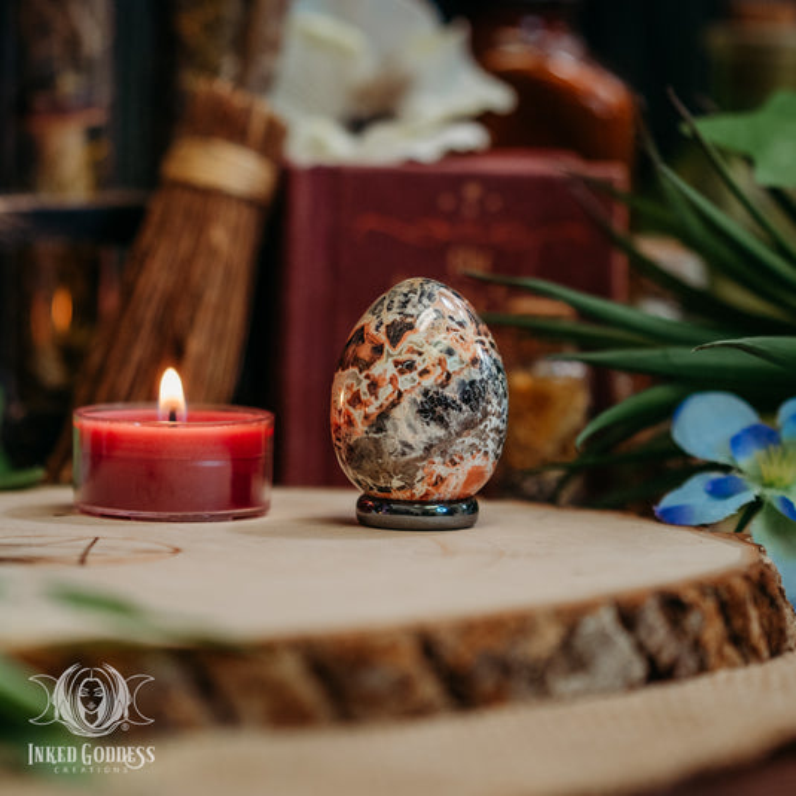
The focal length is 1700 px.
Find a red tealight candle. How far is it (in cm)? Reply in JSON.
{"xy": [173, 459], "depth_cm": 32.8}
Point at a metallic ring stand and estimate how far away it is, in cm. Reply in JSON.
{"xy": [417, 514], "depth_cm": 32.3}
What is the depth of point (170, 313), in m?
0.449
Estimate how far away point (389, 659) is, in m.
0.250
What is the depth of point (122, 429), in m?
0.330
